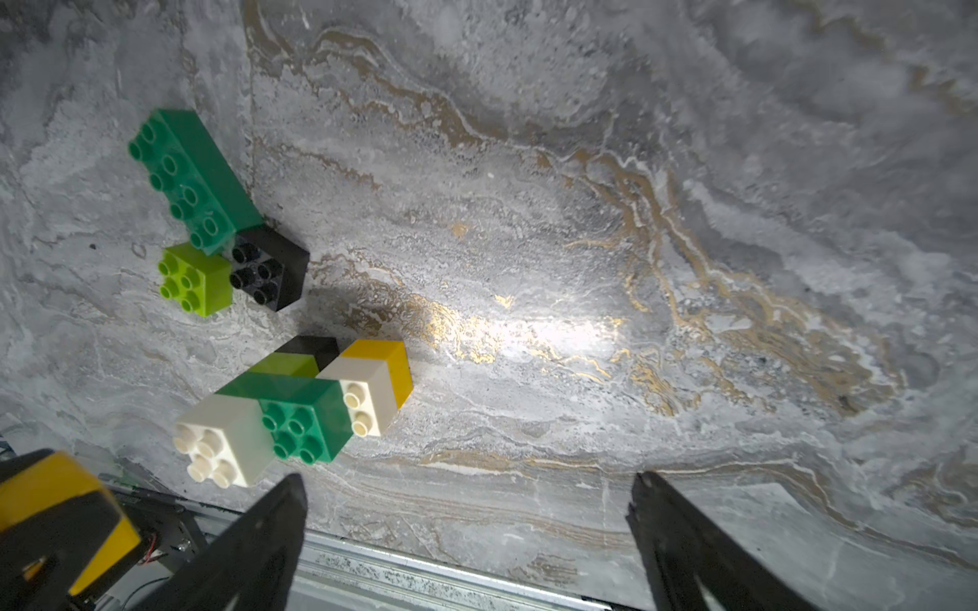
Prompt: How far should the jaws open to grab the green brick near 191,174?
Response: About 3.6 centimeters

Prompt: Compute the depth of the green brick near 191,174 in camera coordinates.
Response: About 17.7 centimeters

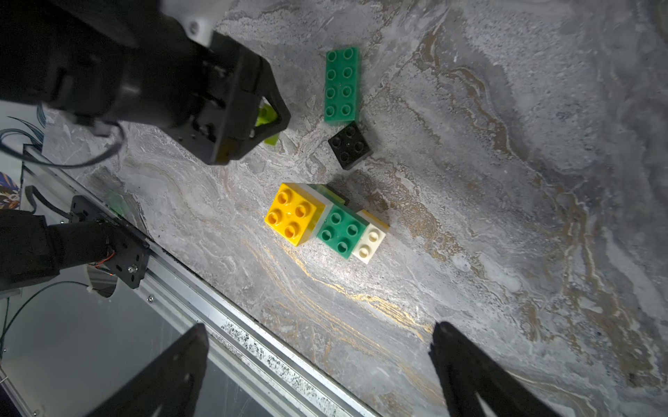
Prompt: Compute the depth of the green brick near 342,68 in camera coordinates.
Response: About 22.9 centimeters

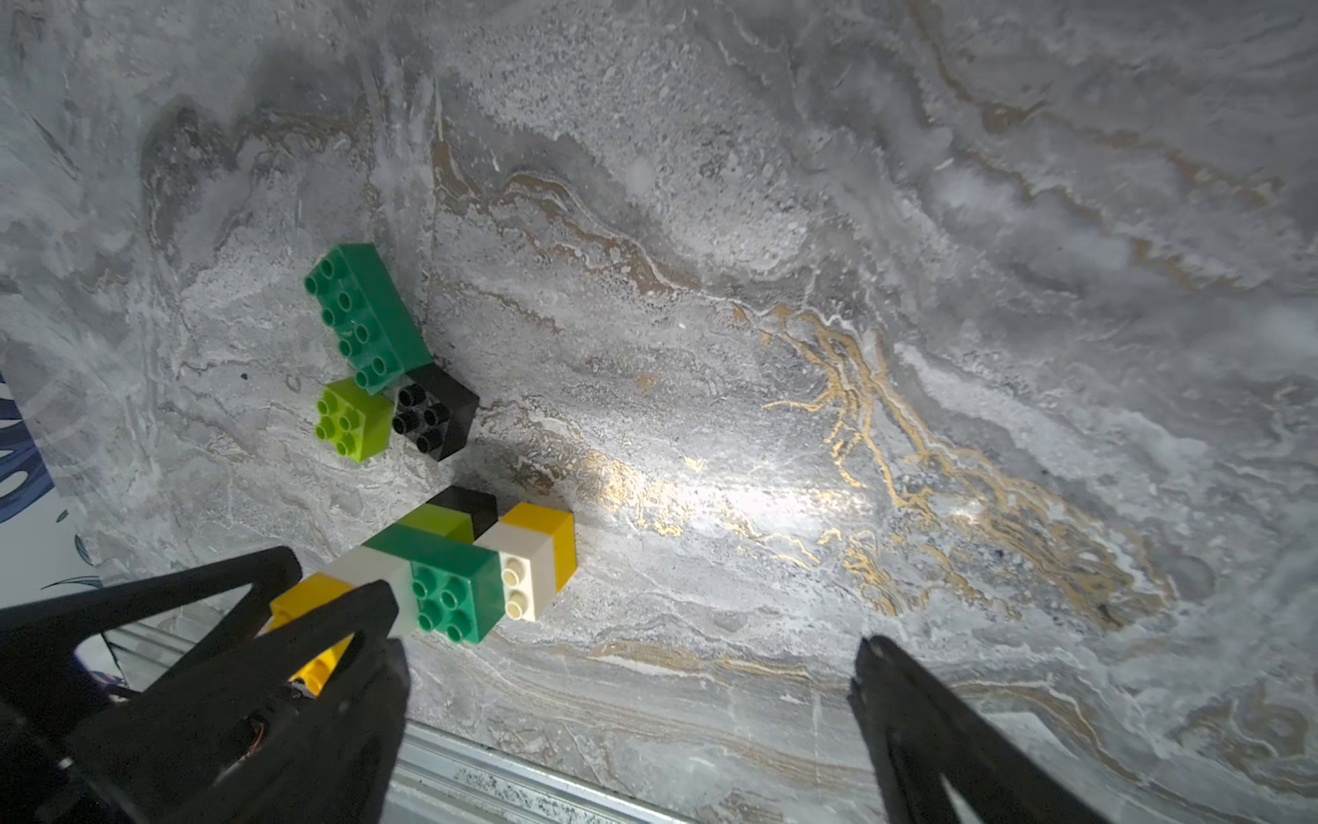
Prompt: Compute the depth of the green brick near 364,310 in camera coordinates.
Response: About 22.4 centimeters

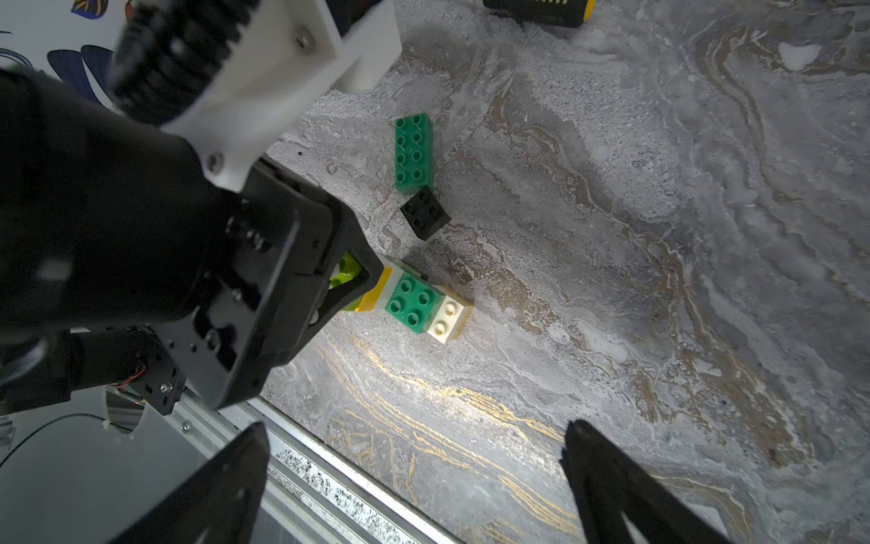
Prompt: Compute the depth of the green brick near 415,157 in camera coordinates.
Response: About 27.8 centimeters

